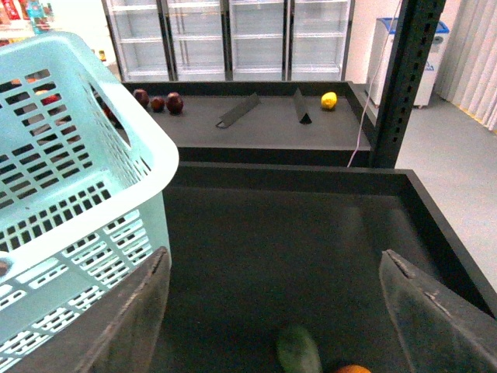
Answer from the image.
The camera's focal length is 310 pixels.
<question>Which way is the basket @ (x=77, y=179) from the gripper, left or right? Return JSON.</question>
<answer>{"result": "left"}</answer>
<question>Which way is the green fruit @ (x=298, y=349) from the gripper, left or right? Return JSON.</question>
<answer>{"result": "right"}</answer>
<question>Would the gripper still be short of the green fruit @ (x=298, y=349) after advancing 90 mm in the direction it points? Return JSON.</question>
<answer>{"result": true}</answer>
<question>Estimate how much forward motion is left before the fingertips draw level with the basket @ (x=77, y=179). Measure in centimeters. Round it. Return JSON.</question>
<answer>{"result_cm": 30}</answer>
